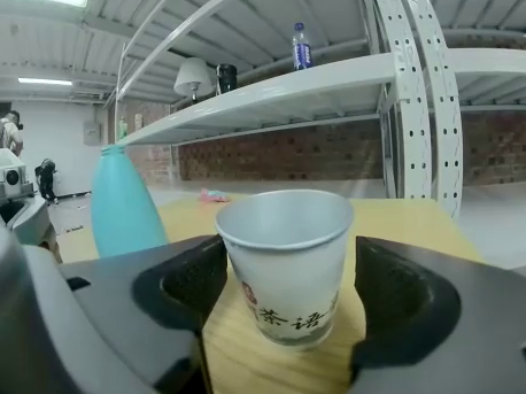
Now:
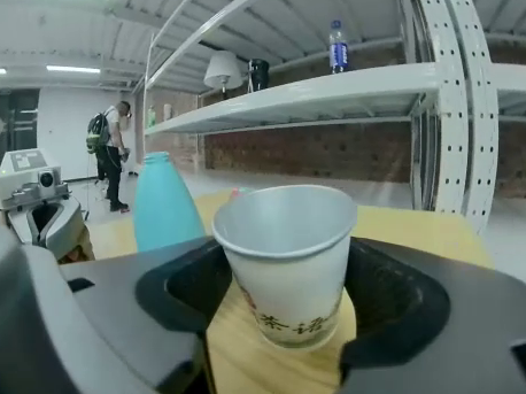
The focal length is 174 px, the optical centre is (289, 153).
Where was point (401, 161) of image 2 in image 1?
[374, 158]
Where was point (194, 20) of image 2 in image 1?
[164, 28]
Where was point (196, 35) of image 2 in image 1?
[166, 42]
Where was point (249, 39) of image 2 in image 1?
[219, 46]
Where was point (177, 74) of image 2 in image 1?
[148, 83]
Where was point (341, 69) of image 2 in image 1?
[305, 67]
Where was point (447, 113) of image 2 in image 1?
[405, 99]
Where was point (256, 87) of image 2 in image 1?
[225, 89]
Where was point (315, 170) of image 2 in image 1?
[290, 173]
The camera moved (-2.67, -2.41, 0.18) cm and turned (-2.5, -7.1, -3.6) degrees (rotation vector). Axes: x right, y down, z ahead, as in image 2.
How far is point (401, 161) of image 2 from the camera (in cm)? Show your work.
Same point in image 1: (374, 158)
Lens distortion: too large to triangulate
Depth by eye ≈ 82.2 cm
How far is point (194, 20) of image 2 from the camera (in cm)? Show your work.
Same point in image 1: (164, 28)
Lens distortion: too large to triangulate
Depth by eye ≈ 102.1 cm
